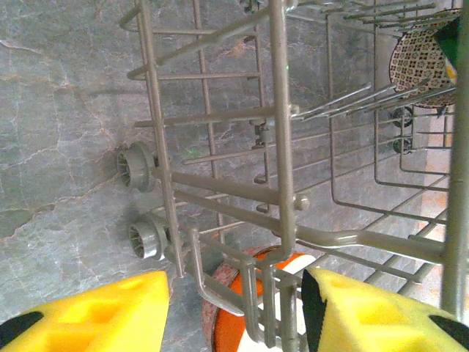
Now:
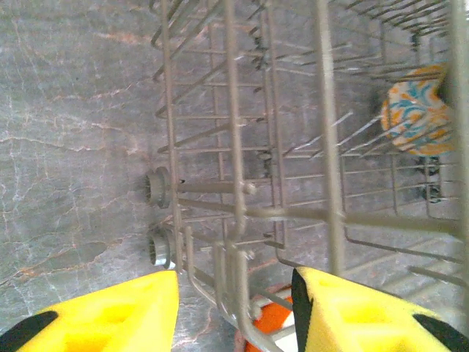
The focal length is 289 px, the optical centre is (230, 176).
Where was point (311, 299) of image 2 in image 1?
on the gripper
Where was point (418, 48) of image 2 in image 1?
out of view
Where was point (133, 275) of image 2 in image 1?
[72, 249]
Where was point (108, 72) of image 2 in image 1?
out of view
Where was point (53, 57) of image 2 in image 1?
out of view
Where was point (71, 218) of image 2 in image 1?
out of view
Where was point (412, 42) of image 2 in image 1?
out of view
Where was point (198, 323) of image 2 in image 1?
hidden
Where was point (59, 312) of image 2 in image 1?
on the gripper
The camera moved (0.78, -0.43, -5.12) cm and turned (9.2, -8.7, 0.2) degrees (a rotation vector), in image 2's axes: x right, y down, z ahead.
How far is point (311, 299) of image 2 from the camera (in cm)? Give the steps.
Match in image 1: it moves with the camera, so can't triangulate
Depth by eye: about 7.1 cm
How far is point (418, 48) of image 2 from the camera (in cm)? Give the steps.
Match in image 1: out of view, so can't triangulate
Depth by eye: about 52.2 cm
